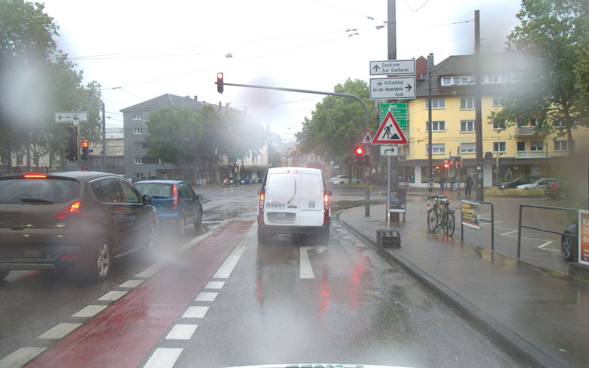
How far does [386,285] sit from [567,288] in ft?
8.12

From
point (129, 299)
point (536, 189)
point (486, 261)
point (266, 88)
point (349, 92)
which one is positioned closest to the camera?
point (129, 299)

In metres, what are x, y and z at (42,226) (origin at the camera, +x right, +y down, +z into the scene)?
(-3.32, 0.56, 6.40)

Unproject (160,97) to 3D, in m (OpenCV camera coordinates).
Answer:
(-6.41, -3.66, 22.90)

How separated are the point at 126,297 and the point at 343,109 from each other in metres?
14.0

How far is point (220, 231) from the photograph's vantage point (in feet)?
43.4

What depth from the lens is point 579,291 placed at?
660cm

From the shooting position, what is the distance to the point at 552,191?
36878 mm

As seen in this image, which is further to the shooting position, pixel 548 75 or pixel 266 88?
pixel 548 75

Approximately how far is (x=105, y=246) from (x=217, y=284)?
1753 mm

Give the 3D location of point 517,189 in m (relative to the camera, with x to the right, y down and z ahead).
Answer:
(18.11, 0.70, 41.14)

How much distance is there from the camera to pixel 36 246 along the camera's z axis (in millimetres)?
6619

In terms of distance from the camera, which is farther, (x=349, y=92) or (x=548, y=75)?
(x=548, y=75)

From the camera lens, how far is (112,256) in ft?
24.8

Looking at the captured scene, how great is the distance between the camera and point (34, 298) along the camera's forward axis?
644cm

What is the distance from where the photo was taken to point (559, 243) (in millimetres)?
9172

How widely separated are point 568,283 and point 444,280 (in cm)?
177

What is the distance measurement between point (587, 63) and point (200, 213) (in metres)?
19.1

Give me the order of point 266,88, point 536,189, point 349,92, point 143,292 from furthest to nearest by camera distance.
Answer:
1. point 536,189
2. point 266,88
3. point 349,92
4. point 143,292

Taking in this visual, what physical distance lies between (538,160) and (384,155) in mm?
56965

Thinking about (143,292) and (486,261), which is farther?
(486,261)

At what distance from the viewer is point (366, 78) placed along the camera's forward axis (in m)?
19.1

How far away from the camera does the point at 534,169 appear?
201 feet
